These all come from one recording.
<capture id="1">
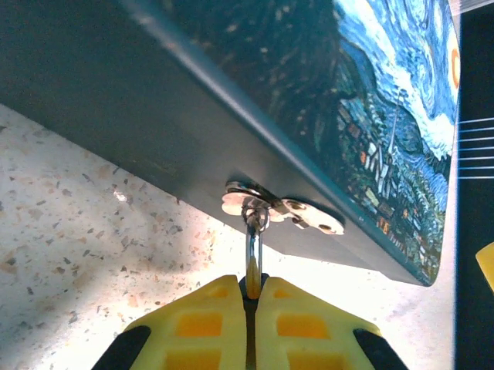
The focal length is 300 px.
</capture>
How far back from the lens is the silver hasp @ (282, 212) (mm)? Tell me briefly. Roughly 79 mm from the viewpoint.
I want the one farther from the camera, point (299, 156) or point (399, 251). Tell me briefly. That would be point (399, 251).
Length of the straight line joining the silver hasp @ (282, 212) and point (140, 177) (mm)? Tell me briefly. They're about 55 mm apart.
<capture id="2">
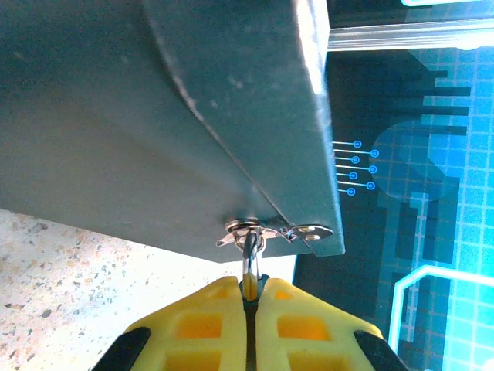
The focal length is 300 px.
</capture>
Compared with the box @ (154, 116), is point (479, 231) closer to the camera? no
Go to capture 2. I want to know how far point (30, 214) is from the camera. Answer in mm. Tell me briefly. Estimated at 103 mm.
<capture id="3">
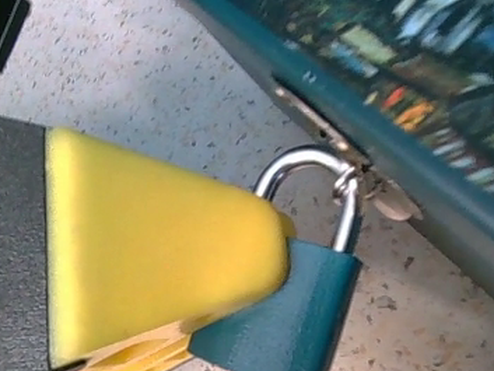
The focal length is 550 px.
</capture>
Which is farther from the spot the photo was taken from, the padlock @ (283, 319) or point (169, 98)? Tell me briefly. Point (169, 98) is further away.
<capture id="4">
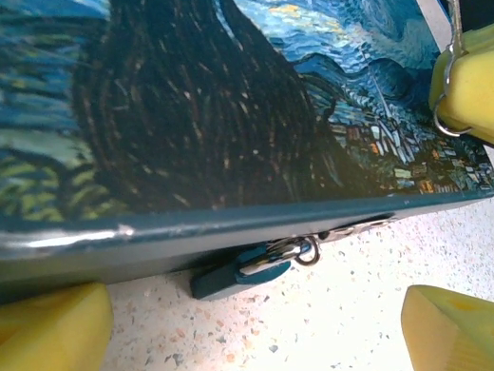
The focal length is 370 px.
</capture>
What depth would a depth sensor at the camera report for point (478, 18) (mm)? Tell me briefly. I'd estimate 585 mm.
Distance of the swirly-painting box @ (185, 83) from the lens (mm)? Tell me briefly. 62 mm from the camera.
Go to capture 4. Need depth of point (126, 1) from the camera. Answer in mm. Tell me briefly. About 61 mm from the camera.
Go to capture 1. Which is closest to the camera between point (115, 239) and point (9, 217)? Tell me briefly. The closer one is point (9, 217).
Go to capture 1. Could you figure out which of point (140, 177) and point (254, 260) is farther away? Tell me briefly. That would be point (140, 177).
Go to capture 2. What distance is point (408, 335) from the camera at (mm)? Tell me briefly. Close to 592 mm.
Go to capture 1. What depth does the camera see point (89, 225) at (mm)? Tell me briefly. I'd estimate 98 mm.
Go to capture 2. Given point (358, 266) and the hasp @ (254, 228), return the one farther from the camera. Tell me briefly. That would be point (358, 266).
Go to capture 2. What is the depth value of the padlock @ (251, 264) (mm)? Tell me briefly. That's 87 mm.
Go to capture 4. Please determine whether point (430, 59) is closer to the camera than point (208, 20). no
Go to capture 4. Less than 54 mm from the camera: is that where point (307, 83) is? no
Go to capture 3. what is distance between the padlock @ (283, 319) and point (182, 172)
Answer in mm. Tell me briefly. Roughly 28 mm in a straight line.
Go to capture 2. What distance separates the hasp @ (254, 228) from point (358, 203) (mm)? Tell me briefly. Straight line: 623 mm.
